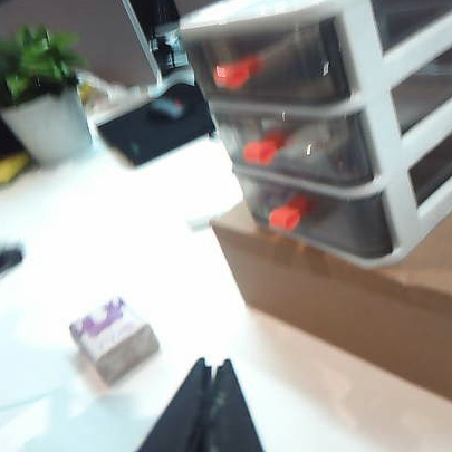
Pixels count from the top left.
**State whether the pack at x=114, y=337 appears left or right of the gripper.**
left

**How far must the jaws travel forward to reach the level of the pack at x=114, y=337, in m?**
0.225 metres

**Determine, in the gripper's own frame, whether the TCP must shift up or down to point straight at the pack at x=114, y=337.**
down

